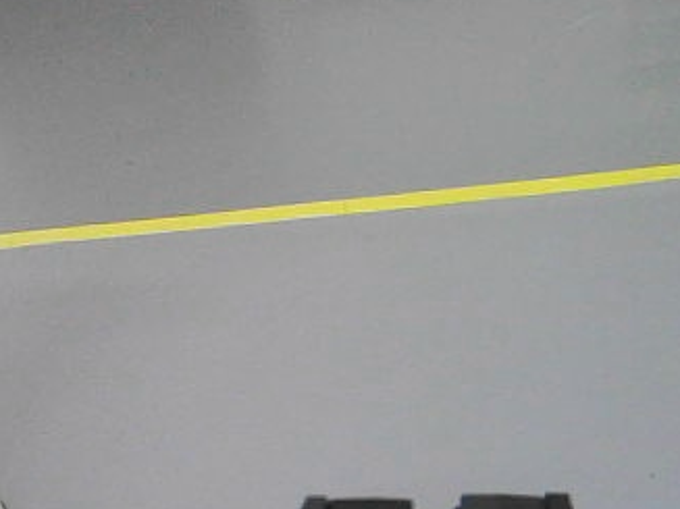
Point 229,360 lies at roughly 1.64 m from the camera.
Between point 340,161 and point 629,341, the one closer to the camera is point 629,341.
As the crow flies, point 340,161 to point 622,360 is 0.87 m.
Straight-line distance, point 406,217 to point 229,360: 0.48 m.
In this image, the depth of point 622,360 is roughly 1.48 m.
